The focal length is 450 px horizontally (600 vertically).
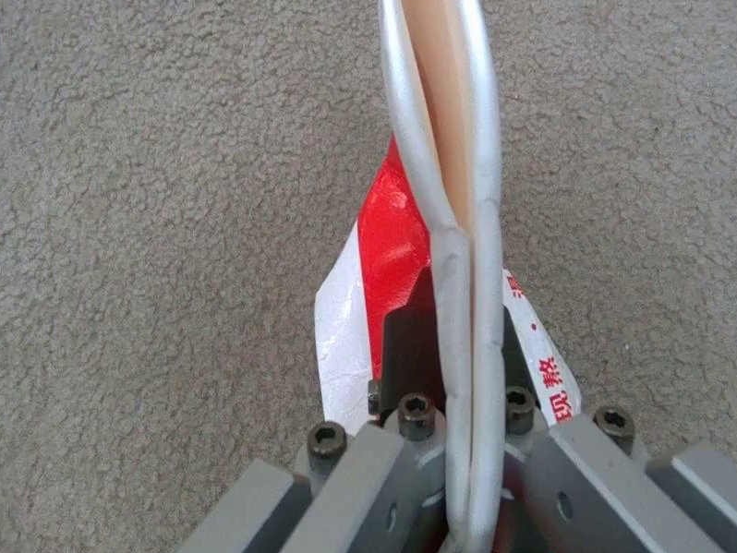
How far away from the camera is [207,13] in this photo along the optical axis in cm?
17.9

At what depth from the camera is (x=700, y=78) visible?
158 mm

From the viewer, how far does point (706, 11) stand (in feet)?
0.526

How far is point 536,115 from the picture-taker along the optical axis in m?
0.162

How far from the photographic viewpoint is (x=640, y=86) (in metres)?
0.159

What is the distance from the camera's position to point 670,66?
159 millimetres

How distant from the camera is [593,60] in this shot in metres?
0.162

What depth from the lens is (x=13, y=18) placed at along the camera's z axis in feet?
0.558

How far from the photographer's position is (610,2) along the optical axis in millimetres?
165
